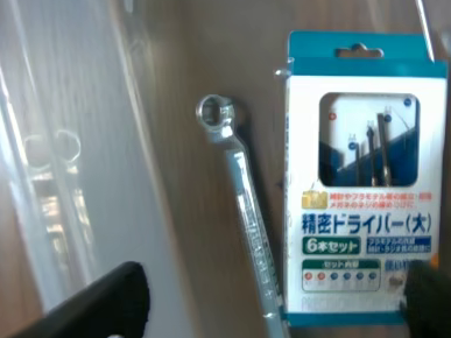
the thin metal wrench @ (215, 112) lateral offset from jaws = left: 1.2 inches
